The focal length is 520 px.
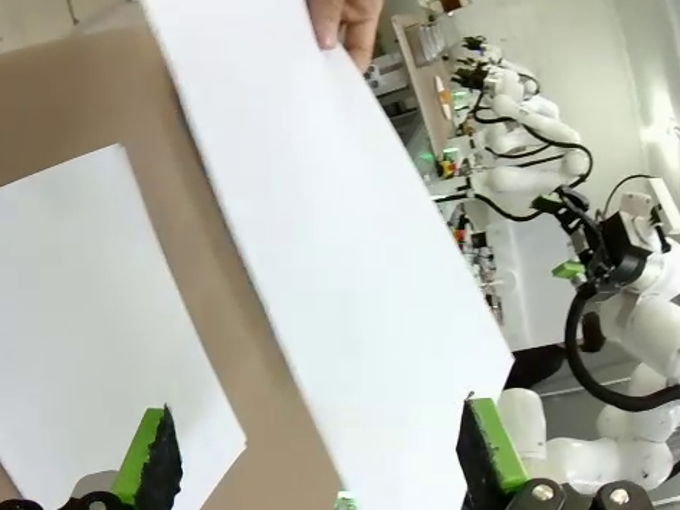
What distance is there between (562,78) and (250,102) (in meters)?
5.20

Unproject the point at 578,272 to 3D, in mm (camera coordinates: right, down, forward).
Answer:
(280, 19, 564)

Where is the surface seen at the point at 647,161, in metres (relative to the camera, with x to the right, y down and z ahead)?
(3.132, -0.955, 4.581)

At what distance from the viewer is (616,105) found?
450.7cm

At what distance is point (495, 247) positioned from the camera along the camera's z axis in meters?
2.42

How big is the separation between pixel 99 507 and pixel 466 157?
9.543 feet

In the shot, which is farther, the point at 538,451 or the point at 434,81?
the point at 434,81

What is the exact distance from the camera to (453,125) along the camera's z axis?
2.59 meters

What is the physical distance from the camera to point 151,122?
0.44 meters

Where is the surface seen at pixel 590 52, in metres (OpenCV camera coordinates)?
(2.467, -1.976, 4.415)

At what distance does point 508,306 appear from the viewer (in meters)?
2.38

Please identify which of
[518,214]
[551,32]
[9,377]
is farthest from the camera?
[551,32]

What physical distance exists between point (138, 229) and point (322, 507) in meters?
0.41

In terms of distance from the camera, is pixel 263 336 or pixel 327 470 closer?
pixel 263 336

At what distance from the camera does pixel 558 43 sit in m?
4.49

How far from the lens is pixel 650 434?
33.77 inches

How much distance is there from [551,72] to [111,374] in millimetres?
5168

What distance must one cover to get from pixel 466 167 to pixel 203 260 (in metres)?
2.33

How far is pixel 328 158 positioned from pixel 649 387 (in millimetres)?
709

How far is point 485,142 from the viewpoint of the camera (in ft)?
9.13

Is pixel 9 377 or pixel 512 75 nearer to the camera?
pixel 9 377

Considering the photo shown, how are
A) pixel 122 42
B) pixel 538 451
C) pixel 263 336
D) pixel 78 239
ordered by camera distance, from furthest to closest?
pixel 538 451, pixel 263 336, pixel 122 42, pixel 78 239

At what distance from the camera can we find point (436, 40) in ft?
7.94
